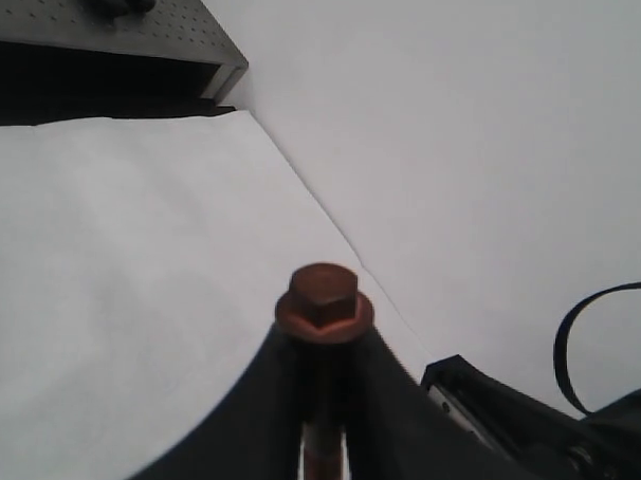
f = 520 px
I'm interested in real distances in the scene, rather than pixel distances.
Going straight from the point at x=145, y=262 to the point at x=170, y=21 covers 14.2 in.
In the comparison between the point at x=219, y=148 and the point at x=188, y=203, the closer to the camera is the point at x=188, y=203.
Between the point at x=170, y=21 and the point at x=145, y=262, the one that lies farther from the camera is the point at x=170, y=21.
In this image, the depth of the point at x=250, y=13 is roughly 29.7 in.
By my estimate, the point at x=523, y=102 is 24.3 in from the camera.
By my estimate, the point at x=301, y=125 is 30.1 in from the camera.
